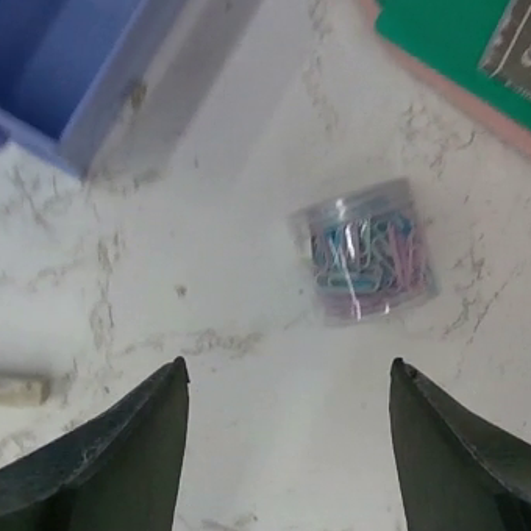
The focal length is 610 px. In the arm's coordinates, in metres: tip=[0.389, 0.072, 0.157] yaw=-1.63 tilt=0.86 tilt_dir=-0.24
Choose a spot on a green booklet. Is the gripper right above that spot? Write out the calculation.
Green booklet: at (449, 5)
Spot straight below the gripper: (224, 330)
Gap right in the picture ~ 0.101 m
Gap up in the picture ~ 0.151 m
Picture right, in the arm's axes = (cos(yaw), sin(yaw)) = (cos(-1.63), sin(-1.63)) = (-0.059, -0.998)
Picture up, in the arm's axes = (-sin(yaw), cos(yaw)) = (0.998, -0.059)
Move = gap right * picture right + gap up * picture up = 0.101 * (-0.059, -0.998) + 0.151 * (0.998, -0.059) = (0.145, -0.110) m
Goal = tip + move = (0.389, 0.072) + (0.145, -0.110) = (0.534, -0.038) m
Length of the move = sqrt(0.145**2 + (-0.110)**2) = 0.182 m
Lined up (within 0.02 m)? 0.182 >= 0.02, so no
